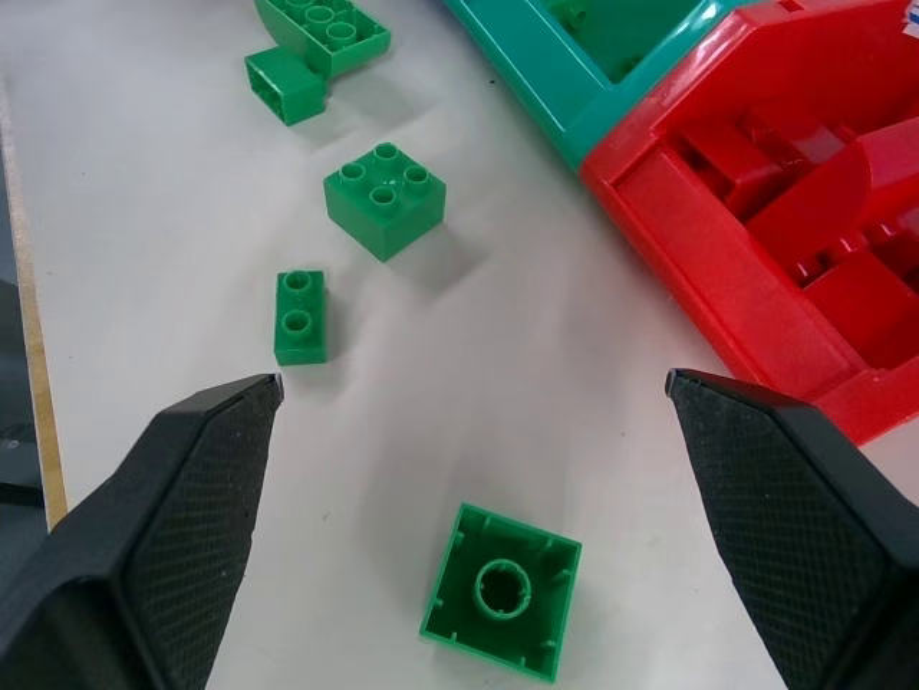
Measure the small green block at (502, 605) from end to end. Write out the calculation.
Actual span ≈ 3.2 cm
Opposite edges: (486, 657), (529, 526)
Apparent span = √((529 - 486)² + (657 - 526)²) = 138 px
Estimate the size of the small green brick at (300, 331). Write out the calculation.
Actual span ≈ 3.2 cm
Opposite edges: (300, 270), (300, 364)
Apparent span = 364 - 270 = 94 px
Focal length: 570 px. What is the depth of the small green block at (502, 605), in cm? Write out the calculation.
Depth = focal length × actual span / apparent span = 570 × 3.2 / 138 = 13.2 cm
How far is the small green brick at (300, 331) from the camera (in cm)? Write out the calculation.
Depth = focal length × actual span / apparent span = 570 × 3.2 / 94 = 19.4 cm
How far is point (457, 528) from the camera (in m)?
0.144
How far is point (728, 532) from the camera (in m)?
0.085
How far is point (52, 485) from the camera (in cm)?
15.9
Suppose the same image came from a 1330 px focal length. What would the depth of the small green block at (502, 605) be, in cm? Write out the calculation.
Depth = focal length × actual span / apparent span = 1330 × 3.2 / 138 = 30.8 cm
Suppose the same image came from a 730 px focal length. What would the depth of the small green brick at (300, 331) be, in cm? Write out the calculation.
Depth = focal length × actual span / apparent span = 730 × 3.2 / 94 = 24.9 cm
